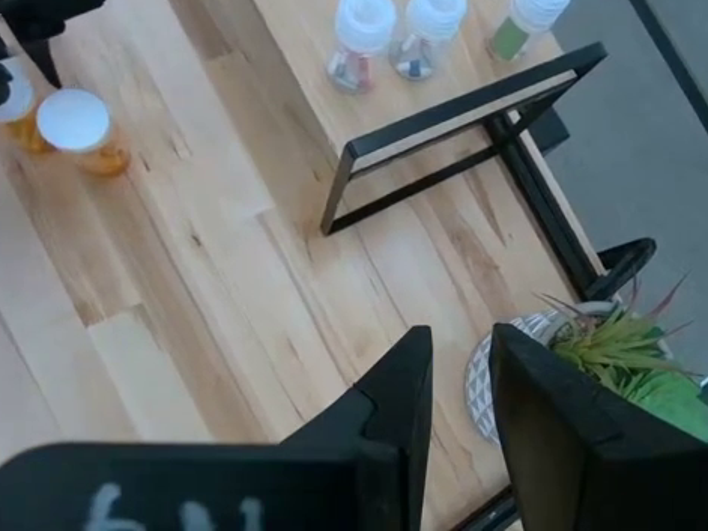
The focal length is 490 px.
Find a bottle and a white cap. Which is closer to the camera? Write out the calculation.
Bottle: at (435, 27), depth ≈ 28.2 cm
White cap: at (71, 115), depth ≈ 34.4 cm
Depths: 28.2 < 34.4
Closer to the camera: bottle
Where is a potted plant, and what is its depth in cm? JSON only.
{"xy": [606, 337], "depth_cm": 32.0}
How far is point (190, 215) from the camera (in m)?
0.42
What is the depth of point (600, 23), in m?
1.59
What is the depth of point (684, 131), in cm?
159.6
